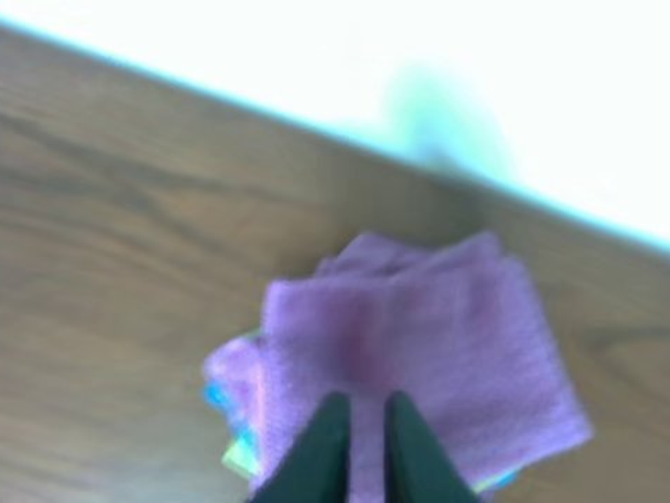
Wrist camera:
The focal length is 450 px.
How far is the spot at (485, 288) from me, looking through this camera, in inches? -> About 9.9 inches
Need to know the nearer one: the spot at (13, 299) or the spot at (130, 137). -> The spot at (13, 299)
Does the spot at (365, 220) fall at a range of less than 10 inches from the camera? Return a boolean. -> False
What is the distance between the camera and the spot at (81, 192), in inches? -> About 13.9 inches
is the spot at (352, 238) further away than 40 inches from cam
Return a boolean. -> False
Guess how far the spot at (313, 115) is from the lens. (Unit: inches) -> About 15.7 inches
